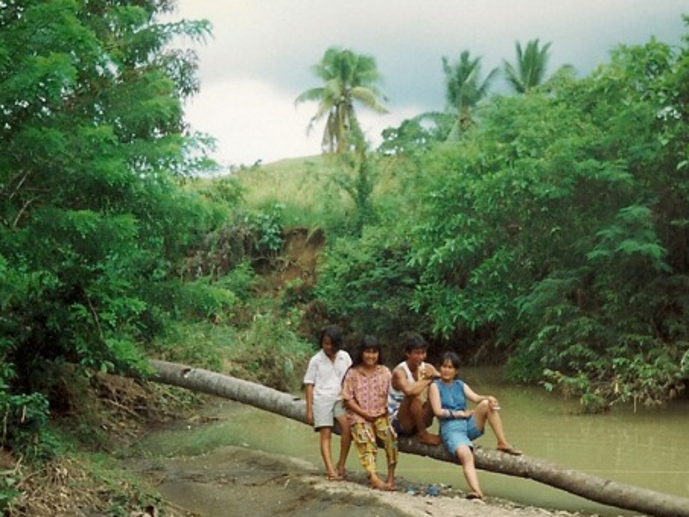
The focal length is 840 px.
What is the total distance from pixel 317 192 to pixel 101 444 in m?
15.9

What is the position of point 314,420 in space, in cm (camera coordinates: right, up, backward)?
(-27, -145, -759)

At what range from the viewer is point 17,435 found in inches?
223

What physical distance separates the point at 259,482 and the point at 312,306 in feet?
43.8

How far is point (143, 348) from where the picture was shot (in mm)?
12822

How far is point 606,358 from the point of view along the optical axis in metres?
13.1

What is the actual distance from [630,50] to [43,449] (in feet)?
37.2

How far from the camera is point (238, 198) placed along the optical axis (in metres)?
19.8

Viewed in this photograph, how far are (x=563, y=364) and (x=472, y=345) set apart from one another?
5316 millimetres

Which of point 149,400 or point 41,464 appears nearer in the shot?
point 41,464

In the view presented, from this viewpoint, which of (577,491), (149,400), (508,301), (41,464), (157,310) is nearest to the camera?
(41,464)

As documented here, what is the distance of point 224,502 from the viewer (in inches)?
287

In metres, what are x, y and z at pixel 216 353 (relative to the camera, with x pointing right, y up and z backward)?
(-2.16, -1.62, -14.59)

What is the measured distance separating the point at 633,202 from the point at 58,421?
941cm

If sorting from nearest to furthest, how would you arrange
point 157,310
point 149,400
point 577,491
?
point 577,491
point 157,310
point 149,400

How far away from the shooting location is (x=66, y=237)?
7968 millimetres

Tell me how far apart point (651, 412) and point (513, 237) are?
14.6 ft

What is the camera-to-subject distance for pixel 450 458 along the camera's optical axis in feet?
23.9

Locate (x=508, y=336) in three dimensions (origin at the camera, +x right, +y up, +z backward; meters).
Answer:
(3.28, -1.57, -16.60)

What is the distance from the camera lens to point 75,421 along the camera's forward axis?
970 cm

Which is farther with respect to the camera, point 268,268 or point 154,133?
point 268,268

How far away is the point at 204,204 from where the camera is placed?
30.5ft

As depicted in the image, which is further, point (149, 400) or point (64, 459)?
point (149, 400)
